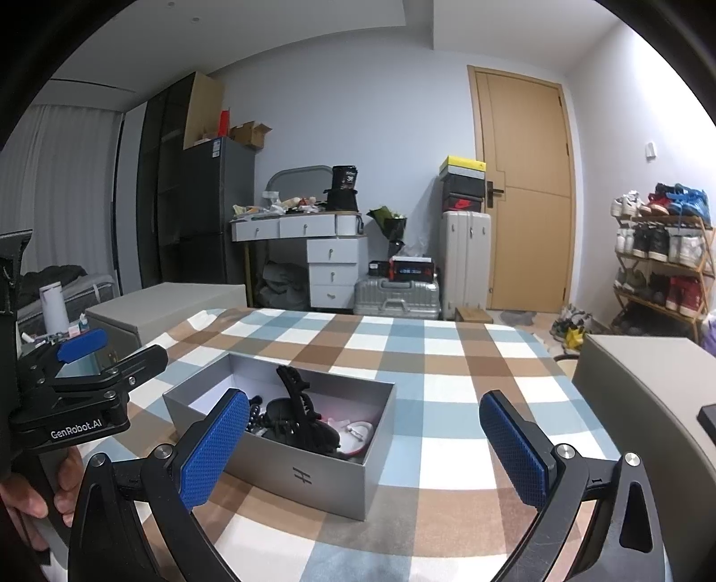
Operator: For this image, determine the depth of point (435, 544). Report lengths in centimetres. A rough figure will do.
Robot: 13 centimetres
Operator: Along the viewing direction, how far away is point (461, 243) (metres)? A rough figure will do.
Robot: 1.53 metres
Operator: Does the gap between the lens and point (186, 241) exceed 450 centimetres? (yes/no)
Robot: no
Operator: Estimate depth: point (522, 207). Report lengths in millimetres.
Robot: 1825 millimetres
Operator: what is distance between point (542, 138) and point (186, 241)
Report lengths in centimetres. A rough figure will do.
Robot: 307 centimetres
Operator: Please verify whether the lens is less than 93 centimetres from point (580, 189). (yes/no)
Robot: no
